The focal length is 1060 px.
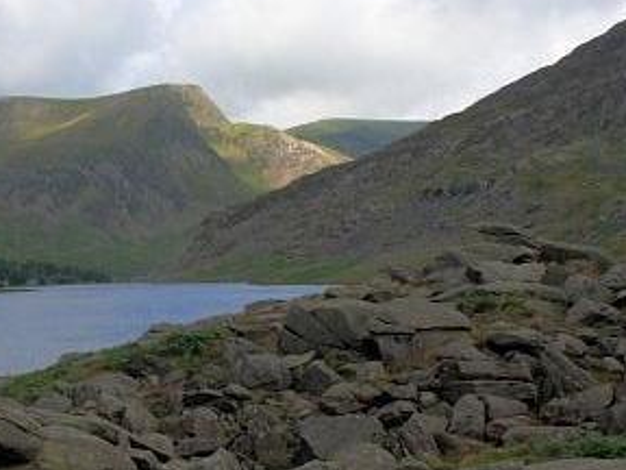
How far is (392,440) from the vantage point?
34997 mm

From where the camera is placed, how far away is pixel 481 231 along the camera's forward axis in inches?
2896

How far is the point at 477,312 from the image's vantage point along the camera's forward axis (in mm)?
49046

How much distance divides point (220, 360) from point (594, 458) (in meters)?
24.5

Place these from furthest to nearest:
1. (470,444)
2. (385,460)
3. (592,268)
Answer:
(592,268) → (470,444) → (385,460)

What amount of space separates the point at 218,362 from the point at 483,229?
3081 centimetres

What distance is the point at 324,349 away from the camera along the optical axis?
149 ft

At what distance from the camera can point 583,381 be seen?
39.9 m

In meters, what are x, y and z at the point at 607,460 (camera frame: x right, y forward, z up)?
(6.38, 24.30, -4.92)

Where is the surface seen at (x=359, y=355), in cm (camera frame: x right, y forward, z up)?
(188, 4456, -499)

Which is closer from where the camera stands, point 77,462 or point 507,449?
point 77,462

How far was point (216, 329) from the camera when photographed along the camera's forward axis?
5202cm

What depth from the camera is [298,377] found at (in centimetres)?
4219

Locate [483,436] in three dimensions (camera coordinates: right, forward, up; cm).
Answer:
(558, 3623, -666)

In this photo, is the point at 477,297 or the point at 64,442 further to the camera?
the point at 477,297

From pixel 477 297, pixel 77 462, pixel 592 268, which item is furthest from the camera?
pixel 592 268

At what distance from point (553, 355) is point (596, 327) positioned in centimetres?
610

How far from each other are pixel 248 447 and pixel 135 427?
155 inches

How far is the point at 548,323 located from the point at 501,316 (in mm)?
2004

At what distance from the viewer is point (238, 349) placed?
1859 inches

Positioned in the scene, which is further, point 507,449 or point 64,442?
point 507,449

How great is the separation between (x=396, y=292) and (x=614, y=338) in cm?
1297

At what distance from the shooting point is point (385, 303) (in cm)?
4774
